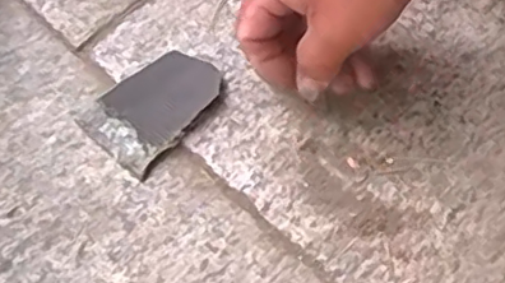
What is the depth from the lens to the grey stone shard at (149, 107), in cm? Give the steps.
Opposite edges: (211, 63), (117, 163)
Actual span across the view ~ 7.8 cm
Span in pixels = sqrt((211 - 117)**2 + (163 - 63)**2) = 137 px
Focal length ~ 720 px
Depth = focal length * actual span / span in pixels = 720 * 7.8 / 137 = 41.0 cm
